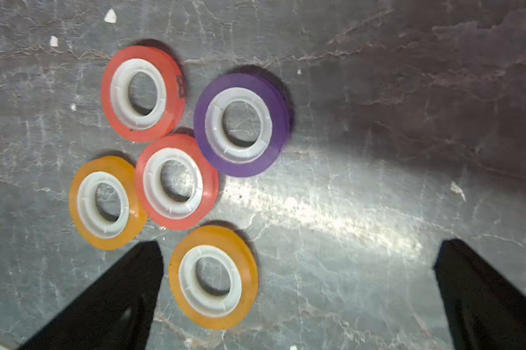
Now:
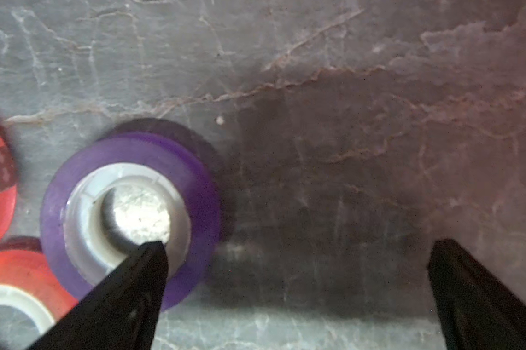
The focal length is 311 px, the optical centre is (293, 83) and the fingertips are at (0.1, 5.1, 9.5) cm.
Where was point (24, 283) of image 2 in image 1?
[186, 150]
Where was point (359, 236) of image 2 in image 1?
[380, 154]
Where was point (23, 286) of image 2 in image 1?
[186, 151]
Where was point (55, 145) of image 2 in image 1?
[207, 78]
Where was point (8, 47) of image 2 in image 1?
[188, 21]
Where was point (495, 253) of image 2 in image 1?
[475, 181]
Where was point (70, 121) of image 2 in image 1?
[216, 65]
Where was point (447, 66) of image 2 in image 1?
[449, 49]
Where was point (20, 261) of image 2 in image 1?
[185, 139]
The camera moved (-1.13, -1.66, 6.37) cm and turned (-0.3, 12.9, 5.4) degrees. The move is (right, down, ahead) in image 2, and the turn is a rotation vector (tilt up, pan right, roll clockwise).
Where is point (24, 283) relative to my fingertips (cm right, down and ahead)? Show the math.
In image 1: (186, 150)
Lens distortion: small
With the camera's turn undone = (186, 150) rotated by (0.3, -12.9, -5.4) degrees = (108, 170)
Shift in y = 170 - 283 = -113 px
Pixels from centre = 170 - 83 = 87 px
Depth = (focal length * move down - pixels from centre * move ahead) / shift = (311 * (-1.66) - 87 * 6.37) / (-113) = (-516.26 - 554.19) / (-113) = -1070.45 / (-113) = 9.5 cm
Right of the camera ~ -8.3 cm
Down from the camera ~ 5.7 cm
Offset = (right, down, depth) - fingertips = (-8.3, 5.7, 9.5) - (0.1, 5.1, 9.5) = (-8.4, 0.6, 0.0) cm
If I closed now, would that point be between the fingertips? no
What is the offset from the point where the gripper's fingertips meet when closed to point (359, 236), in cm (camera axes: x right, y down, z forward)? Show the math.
In image 1: (380, 154)
Lens distortion: small
With the camera's turn undone = (380, 154) rotated by (0.3, -12.9, -5.4) degrees = (314, 145)
Shift in y = 145 - 236 = -91 px
Pixels from centre = 145 - 83 = 62 px
Depth = (focal length * move down - pixels from centre * move ahead) / shift = (311 * (-1.66) - 62 * 6.37) / (-91) = (-516.26 - 394.94) / (-91) = -911.2 / (-91) = 10.0 cm
Right of the camera ~ 2.1 cm
Down from the camera ~ 4.6 cm
Offset = (right, down, depth) - fingertips = (2.1, 4.6, 10.0) - (0.1, 5.1, 9.5) = (2.0, -0.5, 0.5) cm
If I closed now, would that point be between the fingertips? maybe
